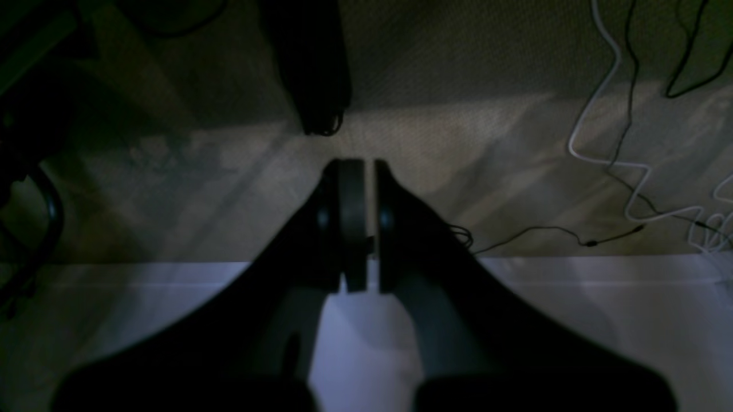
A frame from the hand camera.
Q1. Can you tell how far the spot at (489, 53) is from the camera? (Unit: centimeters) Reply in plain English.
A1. In this image, the depth of the spot at (489, 53) is roughly 55.8 cm.

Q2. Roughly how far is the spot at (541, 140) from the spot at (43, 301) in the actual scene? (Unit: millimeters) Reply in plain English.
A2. The spot at (541, 140) and the spot at (43, 301) sit about 1893 mm from each other.

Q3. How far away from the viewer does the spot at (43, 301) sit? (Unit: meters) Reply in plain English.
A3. The distance from the camera to the spot at (43, 301) is 1.268 m.

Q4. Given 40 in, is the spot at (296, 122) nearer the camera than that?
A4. Yes

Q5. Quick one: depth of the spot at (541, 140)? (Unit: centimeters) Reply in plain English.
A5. The camera sees the spot at (541, 140) at a depth of 70.4 cm.

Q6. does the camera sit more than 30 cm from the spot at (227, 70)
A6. Yes

